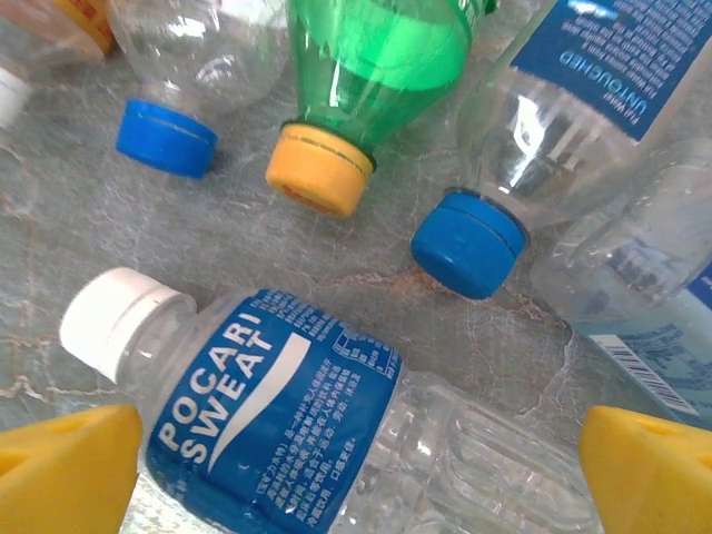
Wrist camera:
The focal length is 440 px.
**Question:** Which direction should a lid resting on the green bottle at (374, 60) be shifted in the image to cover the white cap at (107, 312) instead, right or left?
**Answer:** left

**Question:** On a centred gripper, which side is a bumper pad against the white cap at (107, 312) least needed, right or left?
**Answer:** right

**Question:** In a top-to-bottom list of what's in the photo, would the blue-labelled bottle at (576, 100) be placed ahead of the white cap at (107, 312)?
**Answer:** yes

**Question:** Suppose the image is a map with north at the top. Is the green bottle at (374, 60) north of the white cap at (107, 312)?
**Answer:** yes

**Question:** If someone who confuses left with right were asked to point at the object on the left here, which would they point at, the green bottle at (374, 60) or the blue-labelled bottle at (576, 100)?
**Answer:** the blue-labelled bottle

